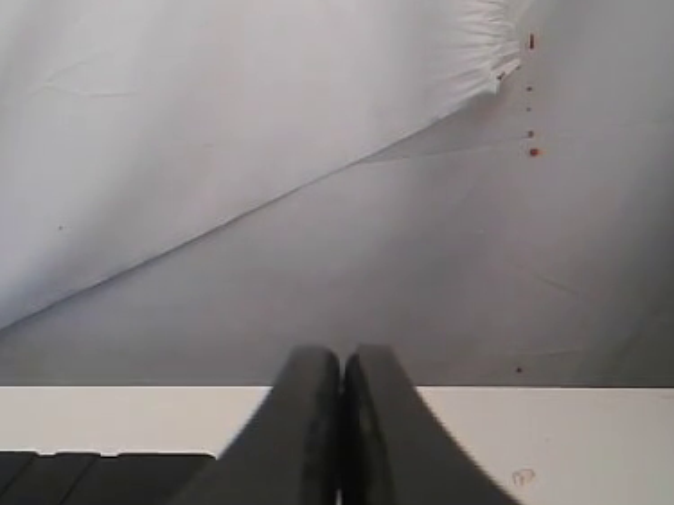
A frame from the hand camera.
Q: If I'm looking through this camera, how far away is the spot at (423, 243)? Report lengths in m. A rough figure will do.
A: That's 0.96 m.
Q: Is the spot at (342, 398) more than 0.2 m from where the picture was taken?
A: no
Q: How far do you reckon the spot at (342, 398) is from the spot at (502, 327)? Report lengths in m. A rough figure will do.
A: I get 0.91 m.
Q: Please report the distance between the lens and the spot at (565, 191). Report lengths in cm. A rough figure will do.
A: It's about 93 cm away.
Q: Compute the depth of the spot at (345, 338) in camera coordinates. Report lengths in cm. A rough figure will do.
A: I'd say 101 cm.
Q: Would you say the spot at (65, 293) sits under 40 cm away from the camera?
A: no
